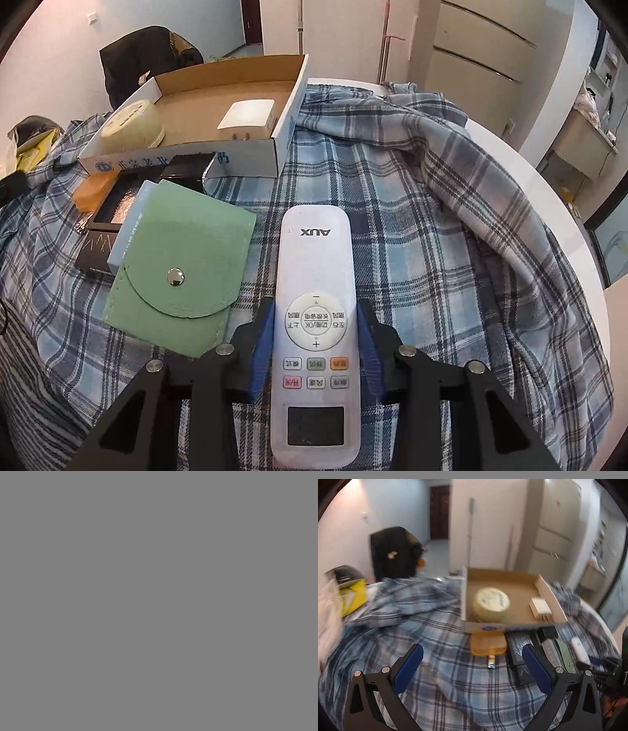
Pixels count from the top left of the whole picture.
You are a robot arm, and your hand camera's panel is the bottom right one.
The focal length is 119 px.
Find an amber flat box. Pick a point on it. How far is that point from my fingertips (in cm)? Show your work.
Where the fingertips would meet: pixel (472, 640), depth ≈ 13.1 cm
Amber flat box: pixel (488, 643), depth ≈ 18.9 cm
Ahead = object depth - fingertip depth = 18.9 - 13.1 = 5.8 cm
Right of the fingertips ≈ 2.5 cm
Down from the fingertips ≈ 2.1 cm
Distance = sqrt(ahead^2 + right^2 + down^2) = sqrt(5.8^2 + 2.5^2 + 2.1^2) = 6.7 cm
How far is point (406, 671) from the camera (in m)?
0.07
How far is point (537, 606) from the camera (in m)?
0.26
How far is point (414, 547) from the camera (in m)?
1.06
